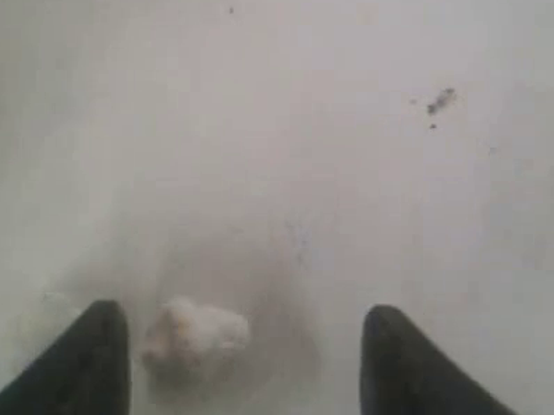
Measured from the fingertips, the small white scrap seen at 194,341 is 21 mm away.
